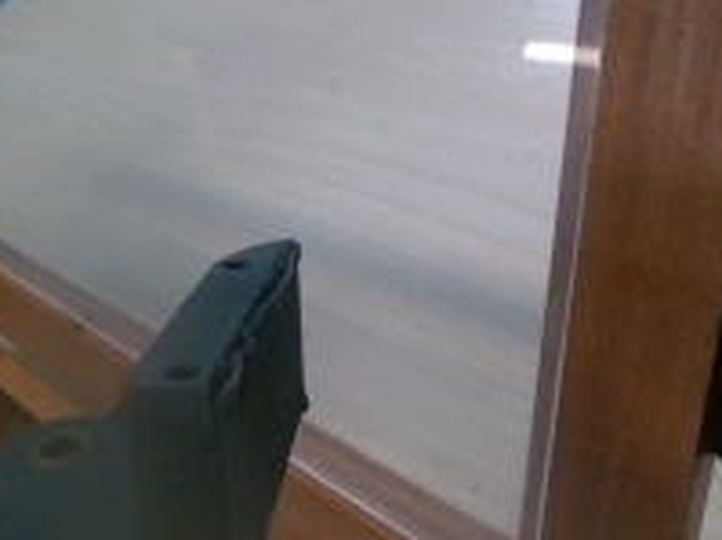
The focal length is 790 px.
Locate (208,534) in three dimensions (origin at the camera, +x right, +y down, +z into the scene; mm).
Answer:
(-14, 25, 76)

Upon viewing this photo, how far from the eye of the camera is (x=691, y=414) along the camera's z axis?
0.078 m

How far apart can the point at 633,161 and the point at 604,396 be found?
0.026m

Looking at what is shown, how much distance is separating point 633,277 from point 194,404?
0.146 feet

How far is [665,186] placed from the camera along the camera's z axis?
75 millimetres

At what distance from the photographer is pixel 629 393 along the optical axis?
0.268ft

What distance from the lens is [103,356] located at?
0.194m

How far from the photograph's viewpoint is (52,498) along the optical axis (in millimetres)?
64

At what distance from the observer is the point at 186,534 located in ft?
0.249

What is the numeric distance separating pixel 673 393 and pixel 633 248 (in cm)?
1.6

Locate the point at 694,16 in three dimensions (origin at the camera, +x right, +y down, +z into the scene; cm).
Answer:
(3.1, -2.4, 7.0)

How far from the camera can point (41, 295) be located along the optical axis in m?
0.215

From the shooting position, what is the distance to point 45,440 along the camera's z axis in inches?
2.76

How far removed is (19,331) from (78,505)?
170 millimetres

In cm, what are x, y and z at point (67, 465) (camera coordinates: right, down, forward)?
(-2.4, 1.6, 6.7)

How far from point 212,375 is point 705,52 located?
54mm

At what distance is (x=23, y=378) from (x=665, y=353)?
18.0 cm

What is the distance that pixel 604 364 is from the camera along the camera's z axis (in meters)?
0.083
